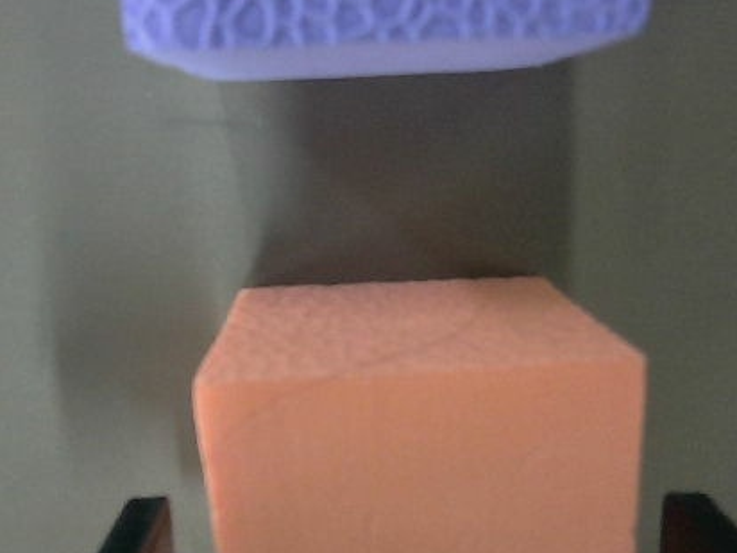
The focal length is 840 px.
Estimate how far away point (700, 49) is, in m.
0.154
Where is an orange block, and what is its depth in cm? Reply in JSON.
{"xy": [419, 444], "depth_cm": 10.8}
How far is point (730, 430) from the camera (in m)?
0.172
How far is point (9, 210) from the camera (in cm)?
15.9
